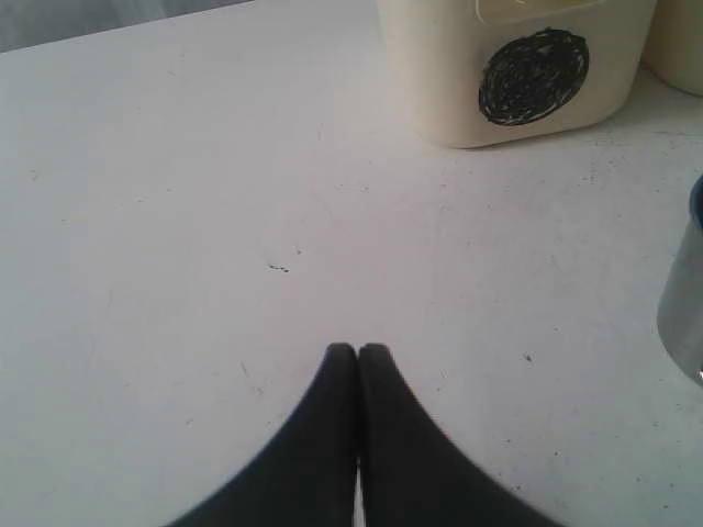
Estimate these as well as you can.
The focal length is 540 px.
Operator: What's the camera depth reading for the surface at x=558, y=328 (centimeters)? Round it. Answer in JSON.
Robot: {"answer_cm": 27}
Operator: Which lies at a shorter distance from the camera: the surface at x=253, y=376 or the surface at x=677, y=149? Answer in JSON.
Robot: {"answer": "surface at x=253, y=376"}
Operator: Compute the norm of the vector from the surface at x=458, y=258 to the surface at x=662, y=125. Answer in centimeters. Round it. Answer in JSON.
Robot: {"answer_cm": 18}
